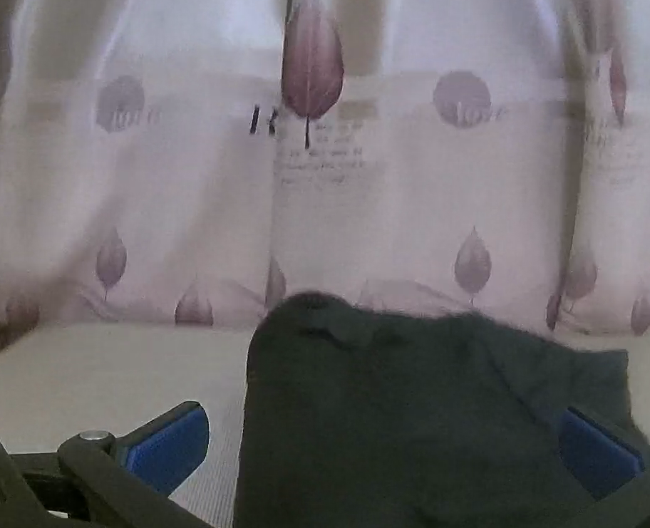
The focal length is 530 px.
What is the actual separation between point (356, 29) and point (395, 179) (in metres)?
0.205

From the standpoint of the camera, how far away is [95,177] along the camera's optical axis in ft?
2.298

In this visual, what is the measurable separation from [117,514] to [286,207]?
626 millimetres

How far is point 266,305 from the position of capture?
0.740m

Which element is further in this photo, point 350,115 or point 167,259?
point 167,259

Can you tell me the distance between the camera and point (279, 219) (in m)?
0.694

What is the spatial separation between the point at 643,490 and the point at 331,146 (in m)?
0.615

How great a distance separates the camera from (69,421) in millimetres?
474

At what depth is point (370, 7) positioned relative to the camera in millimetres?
615

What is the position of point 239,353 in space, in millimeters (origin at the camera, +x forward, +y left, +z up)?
(666, 109, -112)

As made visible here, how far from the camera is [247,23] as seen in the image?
2.171 ft

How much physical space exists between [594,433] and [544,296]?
0.690m

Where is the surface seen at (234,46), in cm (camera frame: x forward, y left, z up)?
(67.3, 12.7, 29.2)

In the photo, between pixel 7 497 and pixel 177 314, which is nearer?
pixel 7 497

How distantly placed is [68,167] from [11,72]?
0.536 feet

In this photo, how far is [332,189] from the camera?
68.2 centimetres

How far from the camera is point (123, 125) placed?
2.276 ft

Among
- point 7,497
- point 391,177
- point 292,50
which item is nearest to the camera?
point 7,497

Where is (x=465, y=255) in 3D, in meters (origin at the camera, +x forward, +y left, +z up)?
(0.734, -0.196, 0.013)

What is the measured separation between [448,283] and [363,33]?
36.4 centimetres

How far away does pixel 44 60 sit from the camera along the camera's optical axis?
0.617 metres

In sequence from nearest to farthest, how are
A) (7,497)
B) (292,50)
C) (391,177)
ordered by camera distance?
(7,497) → (292,50) → (391,177)
